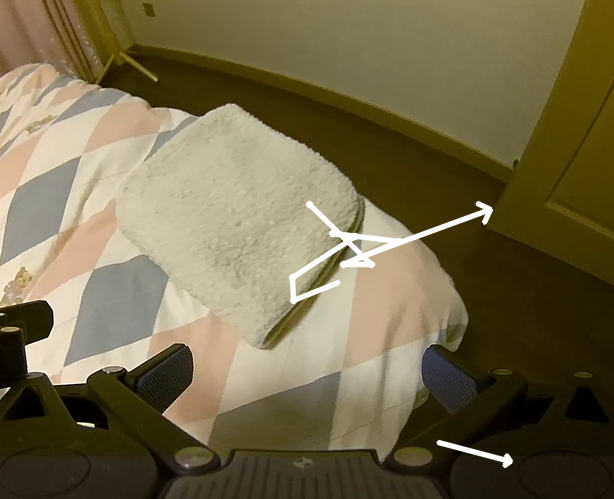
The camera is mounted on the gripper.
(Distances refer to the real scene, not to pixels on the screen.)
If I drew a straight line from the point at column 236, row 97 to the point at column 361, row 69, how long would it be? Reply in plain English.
Taking depth into account, the point at column 236, row 97 and the point at column 361, row 69 are 24.0 inches apart.

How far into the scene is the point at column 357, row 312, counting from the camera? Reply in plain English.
In this image, the depth of the point at column 357, row 312 is roughly 14.9 inches.

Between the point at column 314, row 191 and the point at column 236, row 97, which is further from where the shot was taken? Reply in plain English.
In terms of distance to the camera, between the point at column 236, row 97 and the point at column 314, row 191 the larger belongs to the point at column 236, row 97.

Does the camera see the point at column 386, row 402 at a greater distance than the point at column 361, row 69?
no

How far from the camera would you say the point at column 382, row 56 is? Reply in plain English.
Seen from the camera, the point at column 382, row 56 lies at a depth of 45.9 inches.

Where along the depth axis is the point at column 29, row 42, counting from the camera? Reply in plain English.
The z-distance from the camera to the point at column 29, row 42 is 48.4 inches.

